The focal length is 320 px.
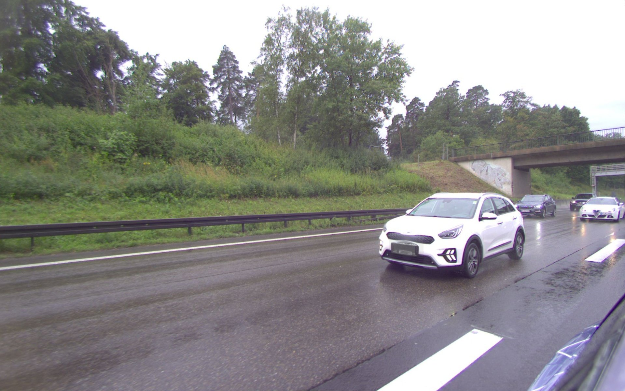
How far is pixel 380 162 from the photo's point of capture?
2631 cm

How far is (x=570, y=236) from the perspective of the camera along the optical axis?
1159cm

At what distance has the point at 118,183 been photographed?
12311 mm

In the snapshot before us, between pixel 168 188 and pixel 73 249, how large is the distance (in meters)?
5.12

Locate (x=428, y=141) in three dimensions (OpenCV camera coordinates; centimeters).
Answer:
(2253, -898, 6063)

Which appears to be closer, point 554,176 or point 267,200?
point 267,200

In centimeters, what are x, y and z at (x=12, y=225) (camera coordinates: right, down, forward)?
(-719, 79, 785)

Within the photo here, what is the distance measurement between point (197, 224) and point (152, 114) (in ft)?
27.1

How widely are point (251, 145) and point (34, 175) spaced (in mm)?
11791

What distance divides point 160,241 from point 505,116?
89895 mm

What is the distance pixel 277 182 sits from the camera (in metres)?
17.5

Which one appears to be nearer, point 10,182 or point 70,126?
point 10,182

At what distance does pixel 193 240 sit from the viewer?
10.5 m

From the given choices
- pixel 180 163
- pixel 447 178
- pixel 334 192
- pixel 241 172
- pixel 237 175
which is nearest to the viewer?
pixel 180 163

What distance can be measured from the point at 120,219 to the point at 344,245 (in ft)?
24.5

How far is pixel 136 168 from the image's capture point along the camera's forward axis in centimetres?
1420

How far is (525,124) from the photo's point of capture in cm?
7290

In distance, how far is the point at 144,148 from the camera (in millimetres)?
16326

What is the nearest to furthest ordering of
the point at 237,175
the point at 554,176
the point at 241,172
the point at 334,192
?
the point at 237,175, the point at 241,172, the point at 334,192, the point at 554,176

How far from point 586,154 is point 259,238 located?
3466 cm

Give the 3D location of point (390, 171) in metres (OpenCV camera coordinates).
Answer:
(6.52, -1.54, 25.60)

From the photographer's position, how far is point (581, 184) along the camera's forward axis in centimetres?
7224

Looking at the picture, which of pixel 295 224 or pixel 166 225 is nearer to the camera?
pixel 166 225
